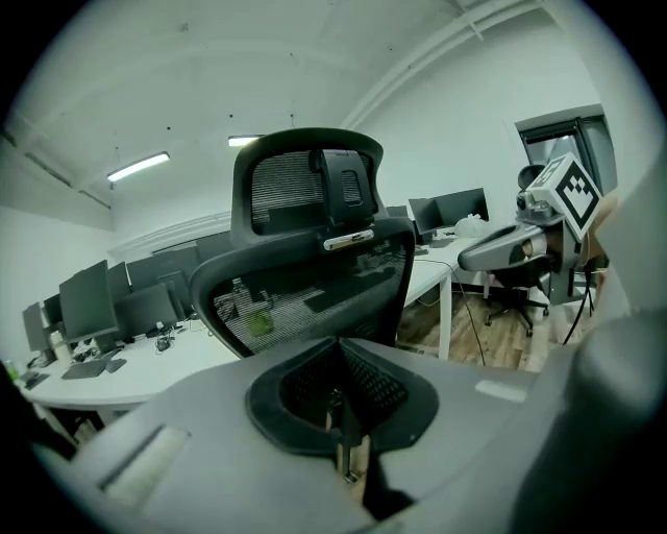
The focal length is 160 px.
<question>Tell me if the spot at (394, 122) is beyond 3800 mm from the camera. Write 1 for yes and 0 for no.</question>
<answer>0</answer>
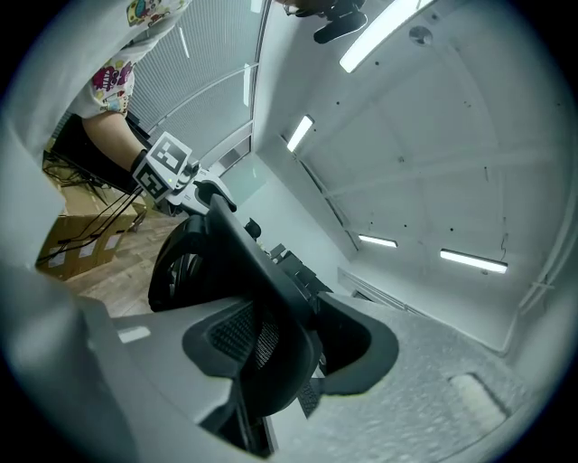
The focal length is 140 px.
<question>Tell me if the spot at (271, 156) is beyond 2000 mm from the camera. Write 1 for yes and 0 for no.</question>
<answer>1</answer>
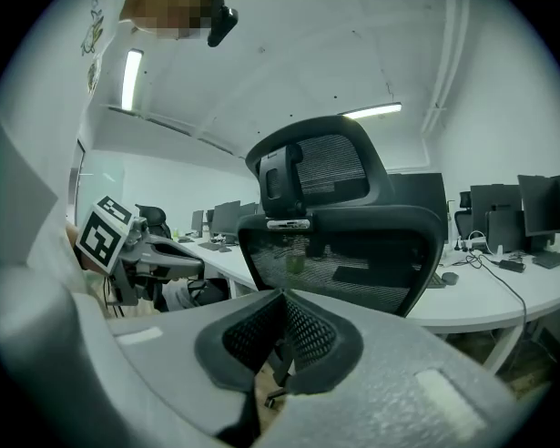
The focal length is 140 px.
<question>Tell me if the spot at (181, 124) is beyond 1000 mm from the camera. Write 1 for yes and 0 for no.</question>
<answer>1</answer>
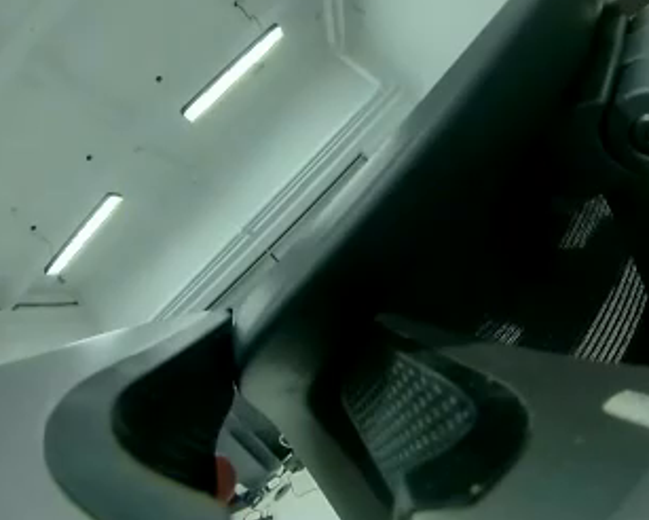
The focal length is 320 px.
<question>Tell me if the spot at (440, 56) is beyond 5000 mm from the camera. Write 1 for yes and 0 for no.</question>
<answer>0</answer>
